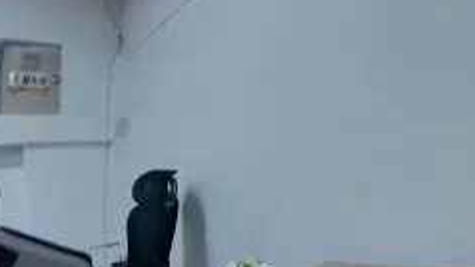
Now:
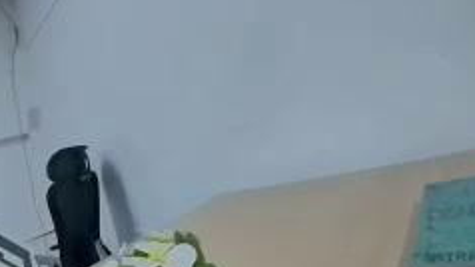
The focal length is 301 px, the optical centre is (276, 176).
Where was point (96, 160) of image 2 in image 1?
[182, 186]
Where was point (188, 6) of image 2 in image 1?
[328, 48]
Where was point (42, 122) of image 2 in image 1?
[130, 132]
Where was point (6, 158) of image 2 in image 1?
[86, 160]
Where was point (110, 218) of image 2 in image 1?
[182, 250]
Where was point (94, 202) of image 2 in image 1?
[170, 230]
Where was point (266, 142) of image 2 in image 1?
[395, 214]
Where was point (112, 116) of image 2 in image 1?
[212, 146]
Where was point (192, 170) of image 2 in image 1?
[295, 224]
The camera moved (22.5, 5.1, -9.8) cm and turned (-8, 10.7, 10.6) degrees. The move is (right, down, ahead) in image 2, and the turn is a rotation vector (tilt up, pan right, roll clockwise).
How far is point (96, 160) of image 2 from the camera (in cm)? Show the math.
Match in image 1: (182, 186)
Lens distortion: too large to triangulate
Depth: about 157.9 cm
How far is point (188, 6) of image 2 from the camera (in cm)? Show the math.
Match in image 1: (328, 48)
Lens distortion: too large to triangulate
Depth: about 98.6 cm
